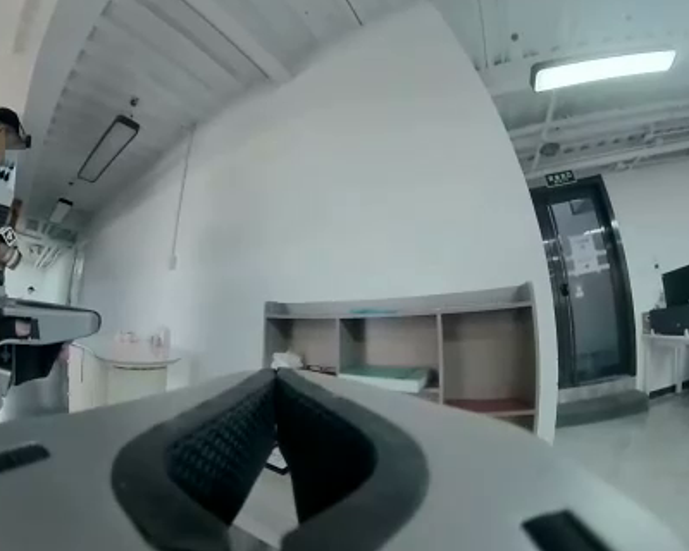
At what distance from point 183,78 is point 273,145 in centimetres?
97.1

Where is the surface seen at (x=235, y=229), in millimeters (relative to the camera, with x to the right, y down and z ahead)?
(-585, -243, 1291)

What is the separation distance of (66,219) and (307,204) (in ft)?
15.960

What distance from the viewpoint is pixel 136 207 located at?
6.480 feet

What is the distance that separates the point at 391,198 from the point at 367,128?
0.364m

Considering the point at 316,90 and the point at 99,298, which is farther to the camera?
the point at 99,298

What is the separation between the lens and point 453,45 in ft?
2.996

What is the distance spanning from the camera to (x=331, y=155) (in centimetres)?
110.0

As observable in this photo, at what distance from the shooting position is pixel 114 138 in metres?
1.229

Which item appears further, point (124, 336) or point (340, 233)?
point (124, 336)

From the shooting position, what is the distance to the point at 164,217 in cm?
166.9

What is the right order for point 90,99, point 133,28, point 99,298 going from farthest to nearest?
point 99,298
point 90,99
point 133,28

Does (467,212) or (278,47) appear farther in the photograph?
(278,47)

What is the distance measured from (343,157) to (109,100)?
1973 mm

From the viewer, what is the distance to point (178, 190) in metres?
1.634

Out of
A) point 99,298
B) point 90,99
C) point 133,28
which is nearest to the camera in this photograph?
point 133,28

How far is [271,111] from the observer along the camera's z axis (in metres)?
1.324

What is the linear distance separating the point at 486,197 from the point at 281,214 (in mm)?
846

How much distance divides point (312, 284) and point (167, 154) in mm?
2035

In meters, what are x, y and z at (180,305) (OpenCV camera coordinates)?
(-1.011, 0.214, 1.406)

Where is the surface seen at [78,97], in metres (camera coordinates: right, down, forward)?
(-1.995, -1.380, 1.034)

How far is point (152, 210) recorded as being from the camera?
1.793 m

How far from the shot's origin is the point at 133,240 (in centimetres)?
188.3
